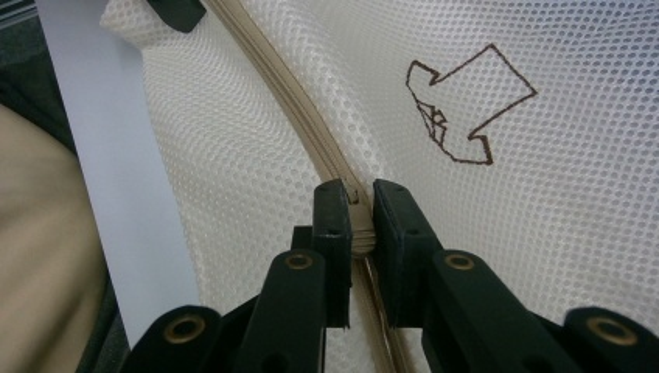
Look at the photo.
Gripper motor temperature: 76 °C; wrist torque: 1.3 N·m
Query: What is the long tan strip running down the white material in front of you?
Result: It is a zipper.
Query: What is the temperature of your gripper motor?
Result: 76 °C
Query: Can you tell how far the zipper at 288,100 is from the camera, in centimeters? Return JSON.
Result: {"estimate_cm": 11.7}
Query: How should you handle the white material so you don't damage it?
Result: Grip it gently and avoid snagging or tearing its small holes.
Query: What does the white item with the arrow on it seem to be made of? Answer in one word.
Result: Mesh
